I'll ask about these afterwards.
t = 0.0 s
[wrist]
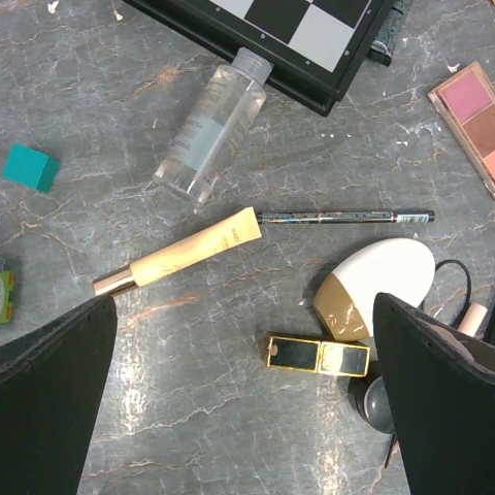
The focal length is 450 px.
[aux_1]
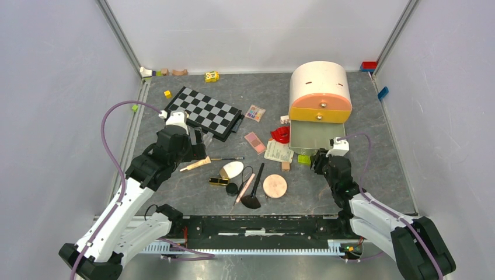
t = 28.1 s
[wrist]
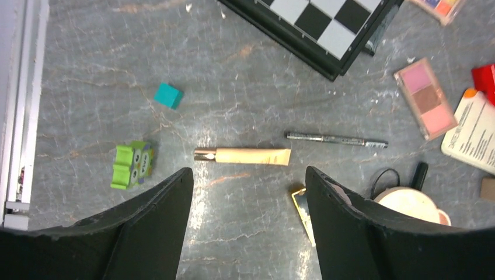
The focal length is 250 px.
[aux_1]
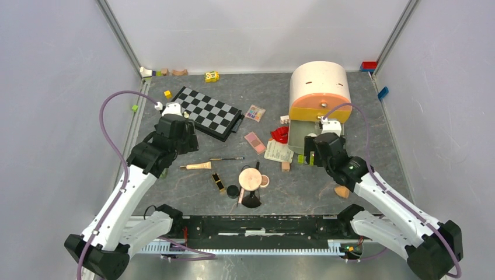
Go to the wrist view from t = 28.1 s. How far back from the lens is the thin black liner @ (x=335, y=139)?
342 millimeters
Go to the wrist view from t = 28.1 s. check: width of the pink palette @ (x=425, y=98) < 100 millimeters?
yep
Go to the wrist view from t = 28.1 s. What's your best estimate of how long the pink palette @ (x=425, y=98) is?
107 millimeters
